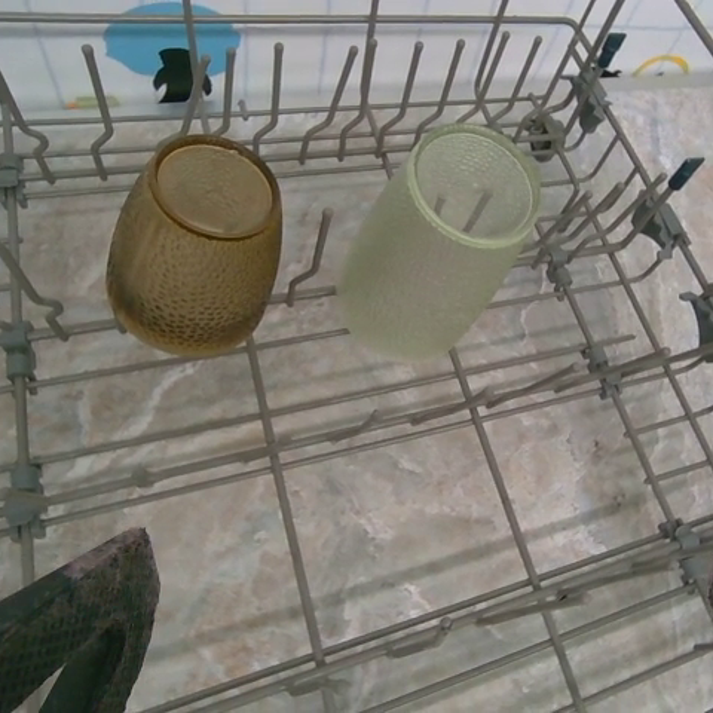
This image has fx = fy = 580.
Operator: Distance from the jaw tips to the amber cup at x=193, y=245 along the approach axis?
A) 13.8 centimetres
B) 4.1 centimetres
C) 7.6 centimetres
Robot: A) 13.8 centimetres
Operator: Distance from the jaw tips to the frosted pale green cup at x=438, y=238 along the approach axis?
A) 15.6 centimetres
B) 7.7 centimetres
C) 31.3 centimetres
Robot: A) 15.6 centimetres
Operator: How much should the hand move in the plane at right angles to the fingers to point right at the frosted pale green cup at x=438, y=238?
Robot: right by 0.2 centimetres; up by 1.0 centimetres
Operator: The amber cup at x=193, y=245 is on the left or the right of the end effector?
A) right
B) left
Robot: B) left
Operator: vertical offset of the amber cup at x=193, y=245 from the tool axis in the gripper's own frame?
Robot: up by 1.2 centimetres
